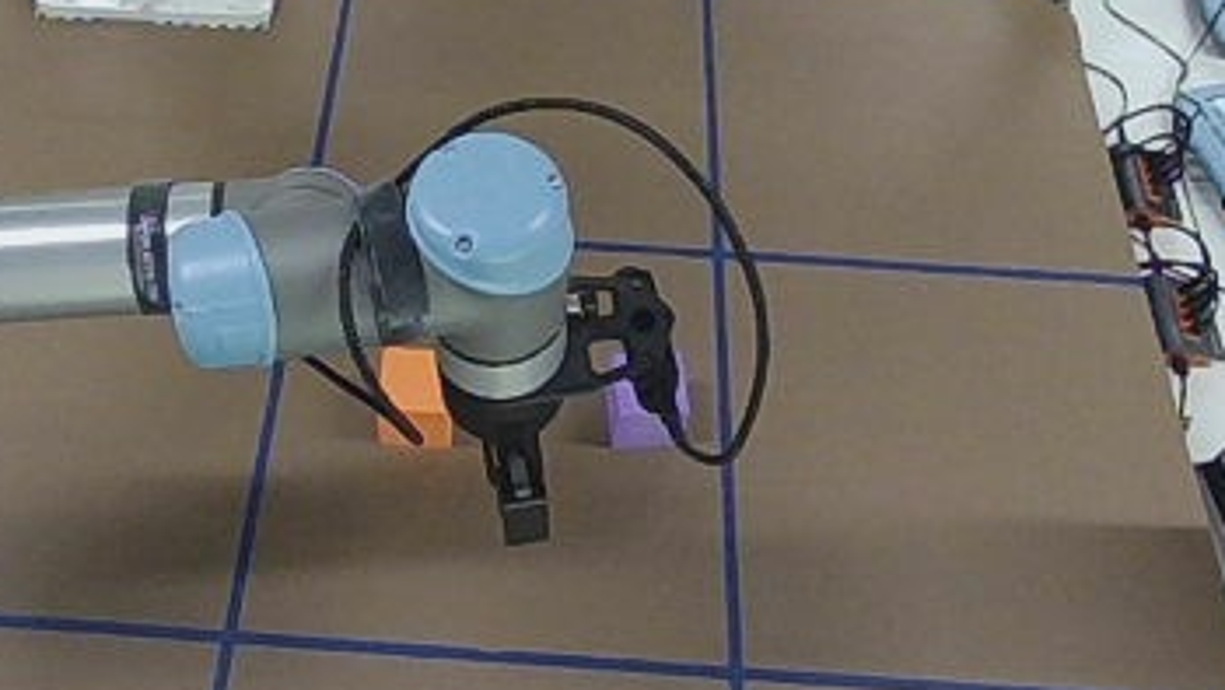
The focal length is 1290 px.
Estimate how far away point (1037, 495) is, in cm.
108.8
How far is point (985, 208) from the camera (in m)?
1.264
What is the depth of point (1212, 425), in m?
1.240
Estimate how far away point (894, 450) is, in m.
1.114
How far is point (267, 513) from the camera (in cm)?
108.1
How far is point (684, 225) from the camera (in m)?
1.252
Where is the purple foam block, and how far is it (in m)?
(638, 432), 1.100 m
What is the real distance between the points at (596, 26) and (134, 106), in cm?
49.8
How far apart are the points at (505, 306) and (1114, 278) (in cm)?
83.4
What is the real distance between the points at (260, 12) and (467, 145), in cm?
85.8
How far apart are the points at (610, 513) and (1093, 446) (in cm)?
42.4
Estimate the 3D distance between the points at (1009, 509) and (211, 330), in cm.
75.9
